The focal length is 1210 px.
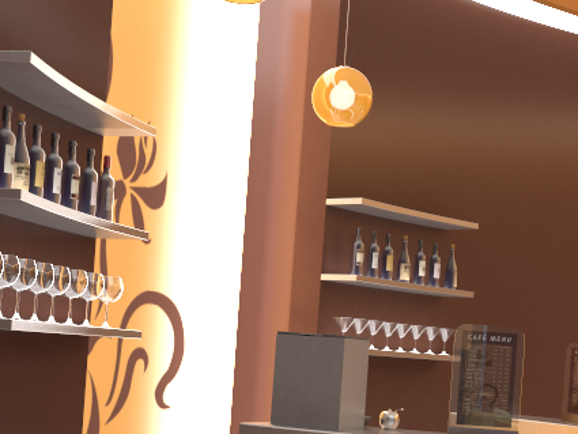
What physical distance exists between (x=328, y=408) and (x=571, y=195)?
16.8 ft

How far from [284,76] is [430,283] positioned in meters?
1.75

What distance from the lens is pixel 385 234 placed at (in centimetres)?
767

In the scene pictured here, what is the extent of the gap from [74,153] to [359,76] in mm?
1785

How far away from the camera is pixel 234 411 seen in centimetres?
817

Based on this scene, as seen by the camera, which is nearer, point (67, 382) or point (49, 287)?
point (49, 287)

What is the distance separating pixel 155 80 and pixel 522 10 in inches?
122

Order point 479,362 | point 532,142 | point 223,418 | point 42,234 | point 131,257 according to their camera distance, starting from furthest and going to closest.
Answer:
1. point 532,142
2. point 223,418
3. point 131,257
4. point 42,234
5. point 479,362

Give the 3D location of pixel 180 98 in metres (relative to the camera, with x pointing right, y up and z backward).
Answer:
(-0.64, 0.69, -7.18)

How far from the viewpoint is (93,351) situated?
6447 millimetres

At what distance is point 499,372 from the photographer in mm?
4391

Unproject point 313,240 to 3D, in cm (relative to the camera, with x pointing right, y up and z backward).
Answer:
(14, -14, -720)

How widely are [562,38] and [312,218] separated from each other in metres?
2.80

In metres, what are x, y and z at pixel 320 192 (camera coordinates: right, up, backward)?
(0.18, 0.14, -7.22)

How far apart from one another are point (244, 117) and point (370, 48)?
0.92m

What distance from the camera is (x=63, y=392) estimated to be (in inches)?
195

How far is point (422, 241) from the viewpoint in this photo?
772 cm

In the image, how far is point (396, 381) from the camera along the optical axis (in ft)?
25.4

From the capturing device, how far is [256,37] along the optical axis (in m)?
7.95

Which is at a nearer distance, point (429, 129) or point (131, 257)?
point (131, 257)

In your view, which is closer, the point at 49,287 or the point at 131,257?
the point at 49,287

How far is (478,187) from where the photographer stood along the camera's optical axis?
8.36 meters

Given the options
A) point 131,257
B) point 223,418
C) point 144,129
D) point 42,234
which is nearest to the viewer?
point 42,234
